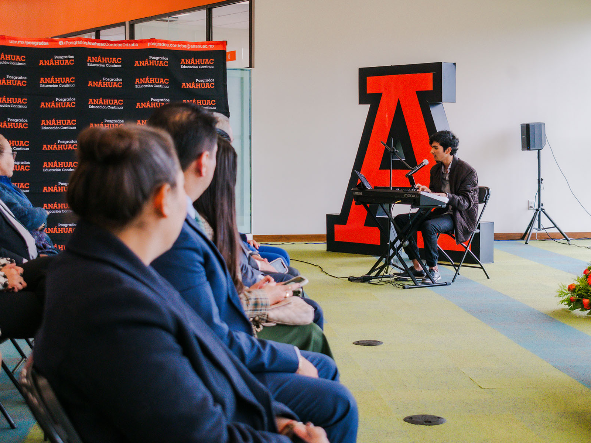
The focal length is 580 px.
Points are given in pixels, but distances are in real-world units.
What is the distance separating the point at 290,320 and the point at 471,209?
3.84 m

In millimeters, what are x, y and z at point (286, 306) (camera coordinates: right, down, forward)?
(-31, 302, 2059)

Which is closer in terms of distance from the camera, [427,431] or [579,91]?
[427,431]

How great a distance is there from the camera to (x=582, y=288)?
170 inches

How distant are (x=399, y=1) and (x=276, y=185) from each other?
3.04m

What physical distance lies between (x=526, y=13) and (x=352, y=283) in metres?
5.16

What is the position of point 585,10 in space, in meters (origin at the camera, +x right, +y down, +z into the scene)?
(4.08, -2.97, 8.13)

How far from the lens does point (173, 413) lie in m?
0.90

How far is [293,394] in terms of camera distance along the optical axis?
4.92 ft

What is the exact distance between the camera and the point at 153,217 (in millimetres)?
984

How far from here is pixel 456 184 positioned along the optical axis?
552cm

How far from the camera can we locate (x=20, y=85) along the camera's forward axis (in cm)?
560

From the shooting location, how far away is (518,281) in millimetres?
5469

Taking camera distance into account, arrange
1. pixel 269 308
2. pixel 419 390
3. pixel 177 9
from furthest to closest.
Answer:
pixel 177 9 > pixel 419 390 > pixel 269 308

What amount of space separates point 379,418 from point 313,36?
6.52 m

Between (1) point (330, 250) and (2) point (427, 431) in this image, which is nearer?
(2) point (427, 431)

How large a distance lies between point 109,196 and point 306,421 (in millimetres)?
851

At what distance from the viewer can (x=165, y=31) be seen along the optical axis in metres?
8.81

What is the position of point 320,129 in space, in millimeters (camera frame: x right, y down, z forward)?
(355, -1287, 8160)

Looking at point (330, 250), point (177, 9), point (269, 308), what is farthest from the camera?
point (177, 9)

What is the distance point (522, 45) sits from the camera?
8124mm

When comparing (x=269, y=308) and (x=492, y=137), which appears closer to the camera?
(x=269, y=308)

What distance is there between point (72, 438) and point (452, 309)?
383 centimetres
